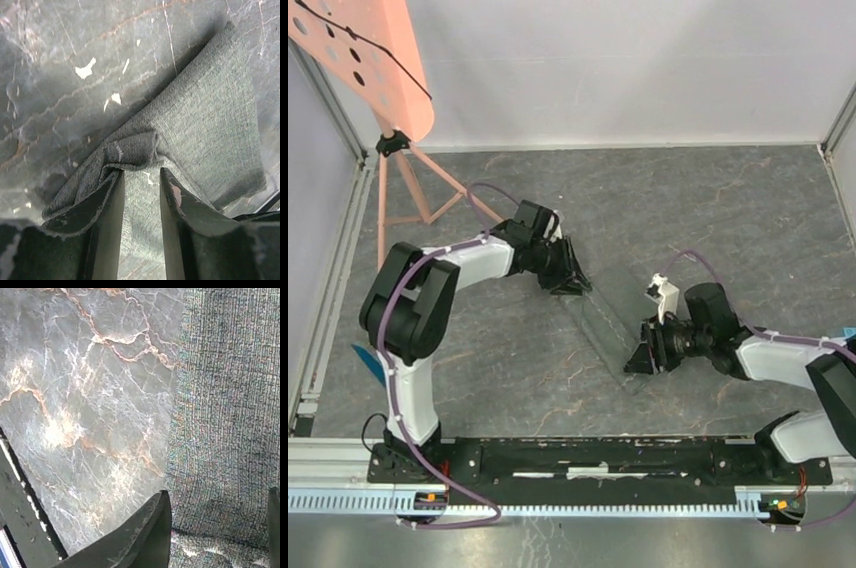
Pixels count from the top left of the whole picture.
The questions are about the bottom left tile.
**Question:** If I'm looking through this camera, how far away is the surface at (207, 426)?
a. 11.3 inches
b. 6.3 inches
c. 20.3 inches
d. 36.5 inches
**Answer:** b

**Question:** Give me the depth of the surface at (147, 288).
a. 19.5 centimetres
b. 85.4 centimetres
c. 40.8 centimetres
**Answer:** a

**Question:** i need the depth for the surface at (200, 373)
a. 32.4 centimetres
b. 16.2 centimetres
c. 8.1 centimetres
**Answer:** b

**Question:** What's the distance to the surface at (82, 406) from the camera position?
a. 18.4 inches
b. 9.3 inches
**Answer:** b

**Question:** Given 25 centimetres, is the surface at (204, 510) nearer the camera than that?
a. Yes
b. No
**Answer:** a

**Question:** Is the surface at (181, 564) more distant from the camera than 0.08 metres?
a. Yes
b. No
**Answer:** a

